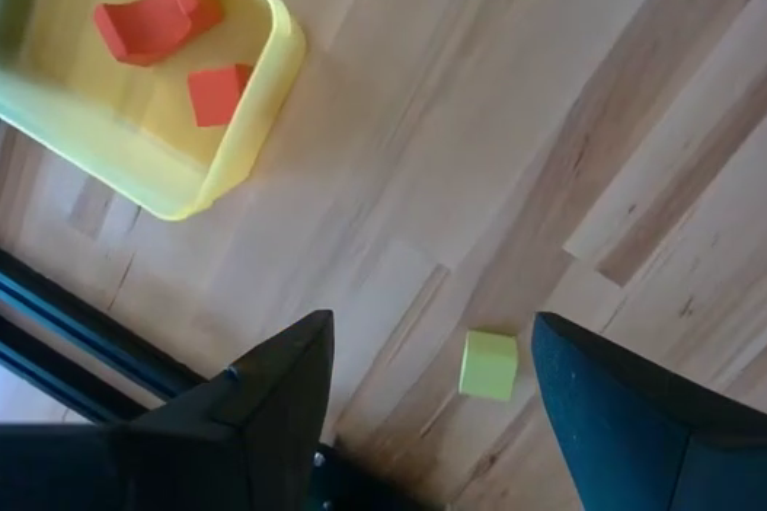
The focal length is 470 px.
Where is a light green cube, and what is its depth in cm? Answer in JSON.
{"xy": [486, 364], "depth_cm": 28.1}
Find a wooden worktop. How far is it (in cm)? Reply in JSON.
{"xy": [687, 162], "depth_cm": 25.8}
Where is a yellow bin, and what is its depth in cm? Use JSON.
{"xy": [243, 125], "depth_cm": 24.2}
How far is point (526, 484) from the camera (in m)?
0.327
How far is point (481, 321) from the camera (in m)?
0.301
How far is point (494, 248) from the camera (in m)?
0.288
